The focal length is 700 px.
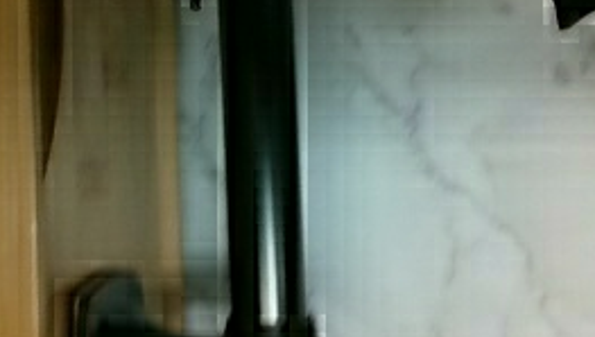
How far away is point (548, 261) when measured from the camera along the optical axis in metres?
0.27

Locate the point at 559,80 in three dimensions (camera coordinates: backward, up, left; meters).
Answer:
(-0.268, 0.033, -0.097)

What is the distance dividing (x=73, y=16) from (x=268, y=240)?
0.267ft

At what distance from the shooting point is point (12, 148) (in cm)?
15.5

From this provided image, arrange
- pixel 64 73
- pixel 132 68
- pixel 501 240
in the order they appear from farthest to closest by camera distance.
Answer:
1. pixel 501 240
2. pixel 132 68
3. pixel 64 73

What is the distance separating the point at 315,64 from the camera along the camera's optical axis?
0.912ft

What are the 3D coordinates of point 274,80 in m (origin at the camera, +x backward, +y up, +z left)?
(-0.191, 0.024, 0.006)

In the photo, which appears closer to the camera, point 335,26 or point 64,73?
point 64,73

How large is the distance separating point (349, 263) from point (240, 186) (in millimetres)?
99

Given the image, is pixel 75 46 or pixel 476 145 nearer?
pixel 75 46

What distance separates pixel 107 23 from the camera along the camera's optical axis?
0.695ft

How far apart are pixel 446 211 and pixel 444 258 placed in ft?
0.06

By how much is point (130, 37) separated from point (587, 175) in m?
0.17

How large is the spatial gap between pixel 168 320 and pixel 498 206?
131mm

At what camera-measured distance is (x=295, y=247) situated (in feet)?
0.63

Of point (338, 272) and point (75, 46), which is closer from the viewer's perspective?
point (75, 46)

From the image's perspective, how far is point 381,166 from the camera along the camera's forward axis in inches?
10.83

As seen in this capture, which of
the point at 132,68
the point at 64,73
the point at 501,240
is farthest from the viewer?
the point at 501,240

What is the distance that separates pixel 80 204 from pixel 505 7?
0.18m

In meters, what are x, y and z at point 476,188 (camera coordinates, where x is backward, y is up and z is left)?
(-0.271, -0.008, -0.067)

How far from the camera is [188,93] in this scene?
282 millimetres

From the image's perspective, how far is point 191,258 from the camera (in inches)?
11.10

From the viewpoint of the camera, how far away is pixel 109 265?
205 millimetres
